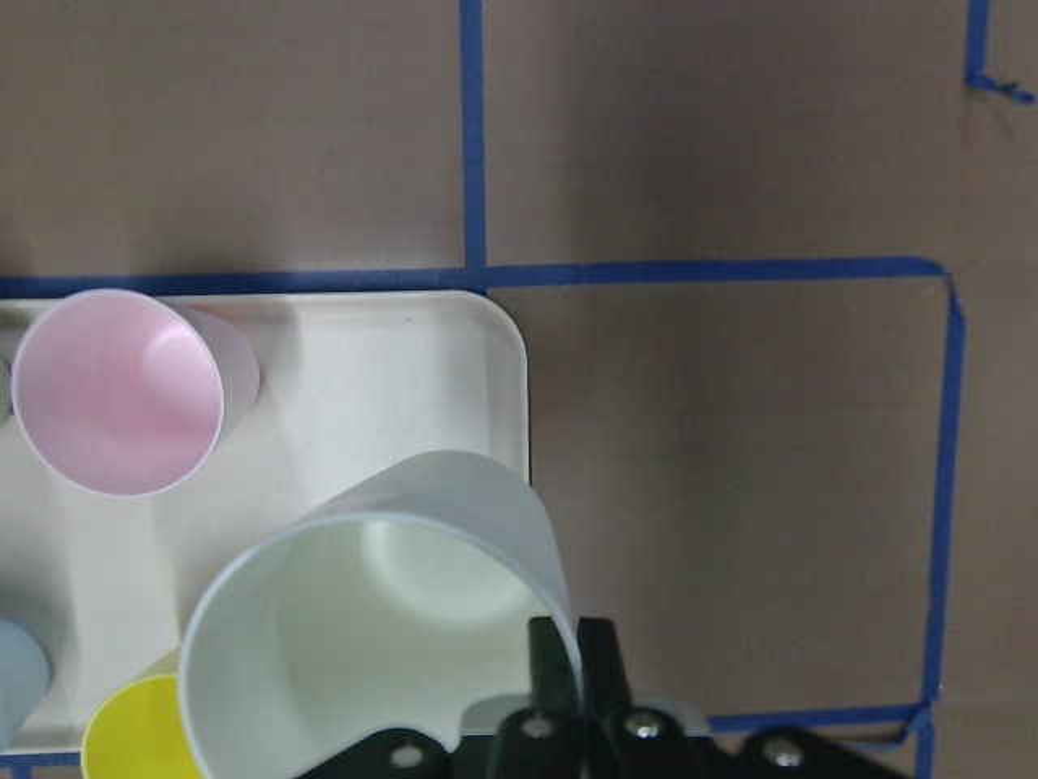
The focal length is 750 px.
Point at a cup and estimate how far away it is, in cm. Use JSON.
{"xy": [132, 382], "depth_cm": 35.1}
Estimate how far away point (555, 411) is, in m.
0.381
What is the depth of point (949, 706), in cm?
42.0
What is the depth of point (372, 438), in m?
0.378
